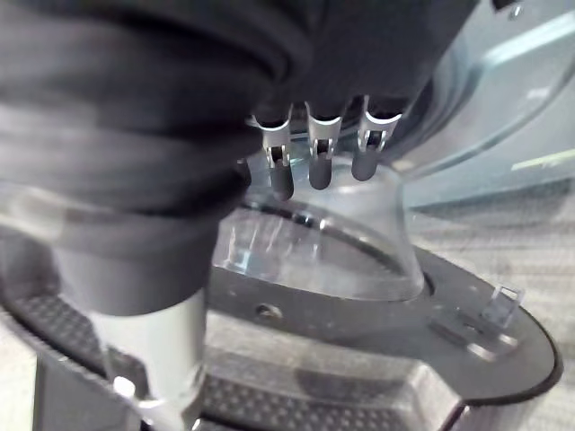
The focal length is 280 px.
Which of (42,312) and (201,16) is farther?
(42,312)

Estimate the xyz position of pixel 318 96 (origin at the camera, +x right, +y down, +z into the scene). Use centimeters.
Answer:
(1.2, -3.7, 7.9)

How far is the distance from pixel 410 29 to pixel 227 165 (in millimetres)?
52

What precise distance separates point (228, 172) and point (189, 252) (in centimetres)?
2.0

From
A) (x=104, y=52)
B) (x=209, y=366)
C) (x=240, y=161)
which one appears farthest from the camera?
(x=209, y=366)

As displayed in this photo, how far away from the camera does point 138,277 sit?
62 millimetres

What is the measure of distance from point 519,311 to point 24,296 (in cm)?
35.5

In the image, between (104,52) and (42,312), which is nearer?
(104,52)

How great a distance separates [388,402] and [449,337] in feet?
0.237

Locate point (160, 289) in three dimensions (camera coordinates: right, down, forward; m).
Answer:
(-0.026, 0.014, 0.065)

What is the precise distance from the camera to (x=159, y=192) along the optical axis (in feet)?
0.178

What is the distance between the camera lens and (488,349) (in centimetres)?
18.1

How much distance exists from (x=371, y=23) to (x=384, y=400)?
16.1 cm

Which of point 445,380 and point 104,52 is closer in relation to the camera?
point 104,52

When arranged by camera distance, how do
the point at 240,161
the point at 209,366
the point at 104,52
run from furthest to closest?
the point at 209,366, the point at 240,161, the point at 104,52

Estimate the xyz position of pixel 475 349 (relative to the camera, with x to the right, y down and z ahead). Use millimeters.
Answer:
(127, 76, 179)

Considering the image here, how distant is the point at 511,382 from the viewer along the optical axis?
0.159 meters

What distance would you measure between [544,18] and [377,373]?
26.9cm

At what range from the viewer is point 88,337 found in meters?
0.159

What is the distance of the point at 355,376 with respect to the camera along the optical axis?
0.154 m

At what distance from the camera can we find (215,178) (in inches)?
2.41

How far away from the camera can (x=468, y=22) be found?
0.203 m

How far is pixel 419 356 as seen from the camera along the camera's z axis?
0.549ft
